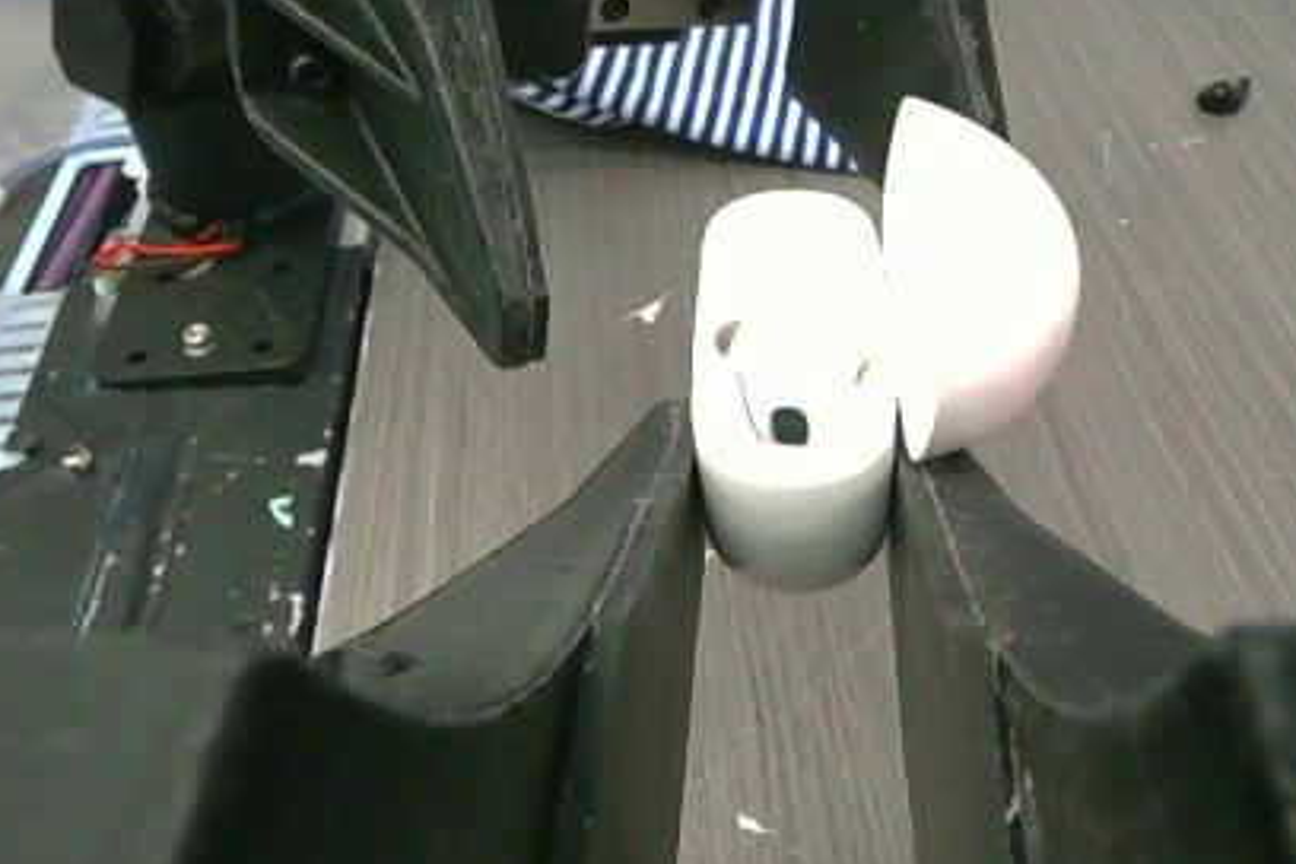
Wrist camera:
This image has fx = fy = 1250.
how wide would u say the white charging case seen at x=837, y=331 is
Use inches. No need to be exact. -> It's about 2 inches across.
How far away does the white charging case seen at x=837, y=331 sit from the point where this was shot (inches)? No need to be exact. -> It's 5 inches away.
